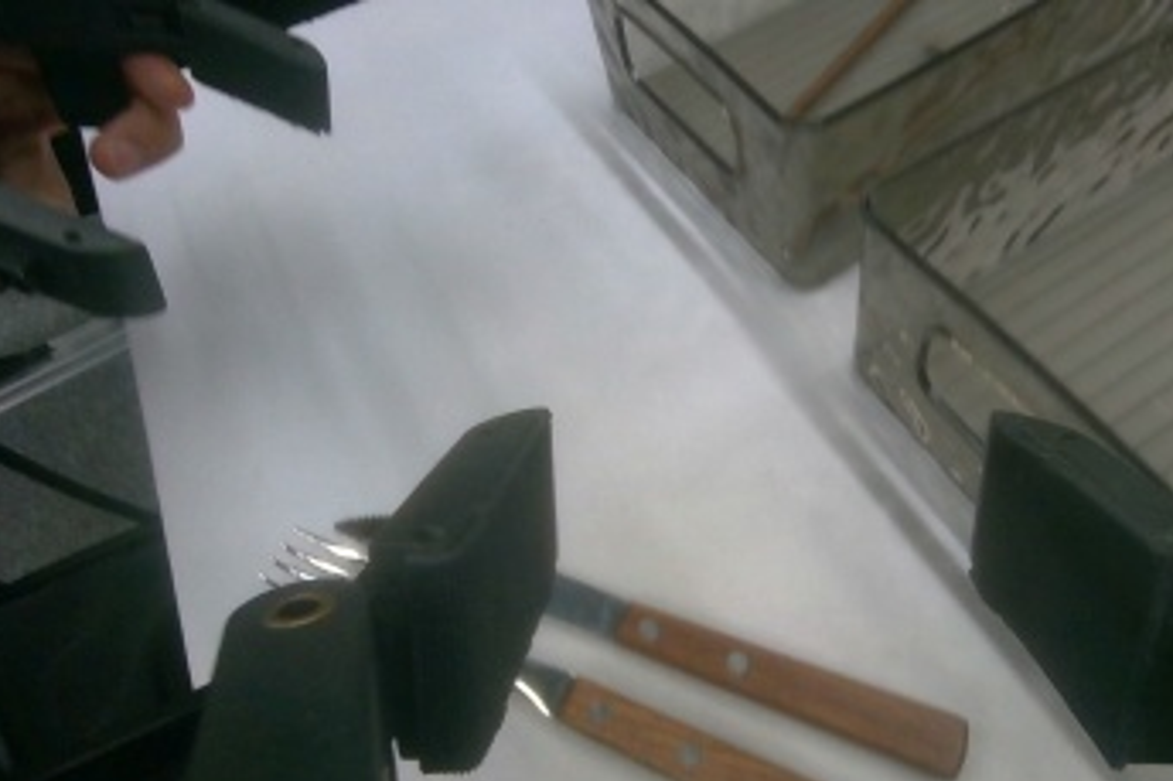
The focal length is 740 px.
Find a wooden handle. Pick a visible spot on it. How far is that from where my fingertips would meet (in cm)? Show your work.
Where the fingertips would meet: pixel (755, 466), depth: about 11.2 cm
Wooden handle: pixel (867, 714), depth: about 19.4 cm
Ahead = object depth - fingertip depth = 19.4 - 11.2 = 8.2 cm
Right of the fingertips: about 3.6 cm
Down from the fingertips: about 7.1 cm
Straight-line distance = sqrt(ahead^2 + right^2 + down^2) = sqrt(8.2^2 + 3.6^2 + 7.1^2) = 11.4 cm
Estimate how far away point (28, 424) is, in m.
1.17
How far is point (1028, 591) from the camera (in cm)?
8.6
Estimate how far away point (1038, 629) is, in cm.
8.4
